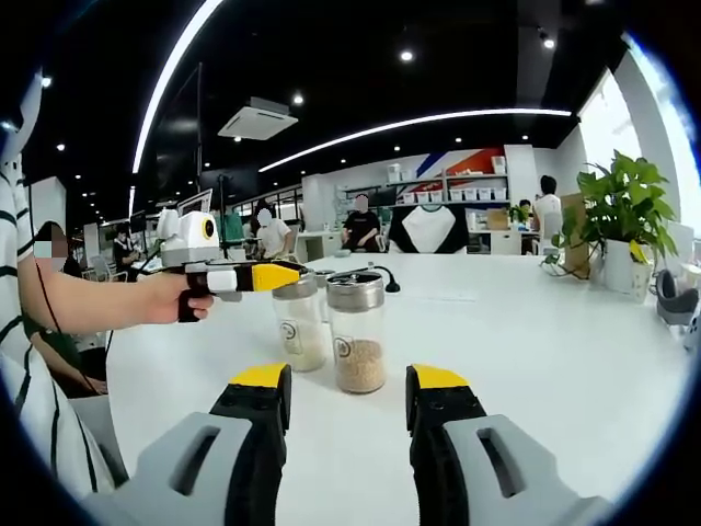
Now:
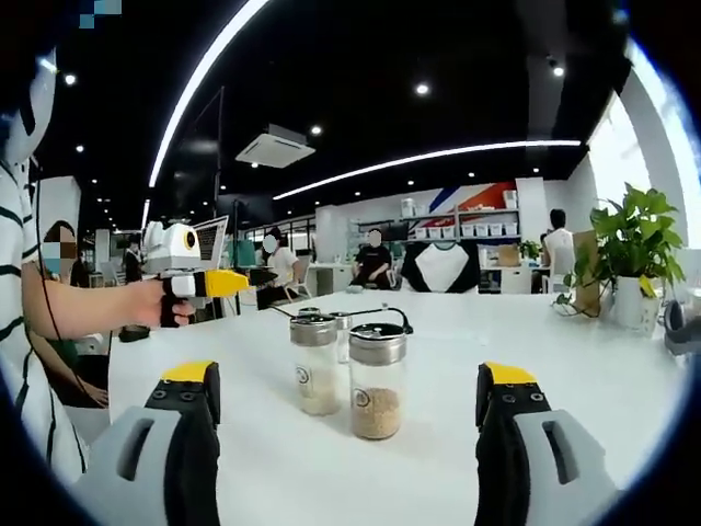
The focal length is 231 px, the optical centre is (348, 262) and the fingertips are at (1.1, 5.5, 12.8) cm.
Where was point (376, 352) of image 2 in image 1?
[353, 297]
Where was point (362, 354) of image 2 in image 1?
[339, 300]
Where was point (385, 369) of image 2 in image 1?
[363, 317]
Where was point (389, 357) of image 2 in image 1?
[366, 302]
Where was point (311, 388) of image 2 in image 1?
[299, 344]
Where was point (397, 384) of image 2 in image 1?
[377, 333]
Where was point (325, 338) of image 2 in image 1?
[306, 289]
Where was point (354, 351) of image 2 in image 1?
[331, 298]
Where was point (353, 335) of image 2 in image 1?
[331, 284]
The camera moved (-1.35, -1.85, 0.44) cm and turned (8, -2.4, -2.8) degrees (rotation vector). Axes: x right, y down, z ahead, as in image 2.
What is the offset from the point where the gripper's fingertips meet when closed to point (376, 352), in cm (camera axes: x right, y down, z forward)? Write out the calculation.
Match in image 1: (353, 297)
Lens distortion: too large to triangulate
Estimated depth ≈ 18.2 cm
Right of the camera ≈ 2.3 cm
Down from the camera ≈ 7.5 cm
Offset = (right, down, depth) - fingertips = (2.3, 7.5, 18.2) - (1.1, 5.5, 12.8) = (1.2, 2.0, 5.4) cm
Between the fingers? no
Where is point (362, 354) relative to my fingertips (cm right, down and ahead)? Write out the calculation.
Match in image 1: (339, 300)
Lens distortion: too large to triangulate
Estimated depth ≈ 18.6 cm
Right of the camera ≈ 1.2 cm
Down from the camera ≈ 7.9 cm
Offset = (right, down, depth) - fingertips = (1.2, 7.9, 18.6) - (1.1, 5.5, 12.8) = (0.1, 2.4, 5.8) cm
Between the fingers? no
